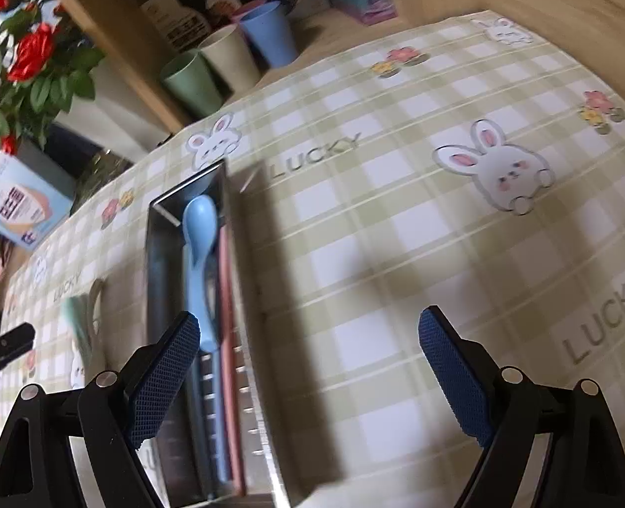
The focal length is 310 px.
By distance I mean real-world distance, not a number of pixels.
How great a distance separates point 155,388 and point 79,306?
32.8 centimetres

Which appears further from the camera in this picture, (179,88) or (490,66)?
(179,88)

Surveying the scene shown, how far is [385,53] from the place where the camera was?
1.067 ft

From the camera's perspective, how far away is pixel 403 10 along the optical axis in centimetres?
37.5

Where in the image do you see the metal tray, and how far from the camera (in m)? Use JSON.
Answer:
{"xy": [257, 382], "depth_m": 0.161}

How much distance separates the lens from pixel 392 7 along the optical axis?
390mm

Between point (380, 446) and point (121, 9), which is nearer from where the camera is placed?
point (380, 446)

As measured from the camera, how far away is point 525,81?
23.0 cm

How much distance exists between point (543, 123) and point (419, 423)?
269 mm

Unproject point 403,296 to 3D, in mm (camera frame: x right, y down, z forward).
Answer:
(59, 28, 193)

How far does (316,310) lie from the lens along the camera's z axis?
21.0 centimetres

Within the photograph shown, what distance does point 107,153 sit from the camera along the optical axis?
57.8 cm

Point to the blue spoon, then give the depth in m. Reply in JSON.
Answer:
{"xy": [201, 253], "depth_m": 0.252}

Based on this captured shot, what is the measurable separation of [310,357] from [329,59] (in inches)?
14.63

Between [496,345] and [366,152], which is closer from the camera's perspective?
[496,345]

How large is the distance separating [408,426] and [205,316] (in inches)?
6.20

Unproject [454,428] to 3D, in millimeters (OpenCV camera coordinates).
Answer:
(82, 103, 144)

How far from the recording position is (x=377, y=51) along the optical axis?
1.092 ft

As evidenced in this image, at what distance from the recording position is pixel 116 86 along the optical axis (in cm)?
32.8
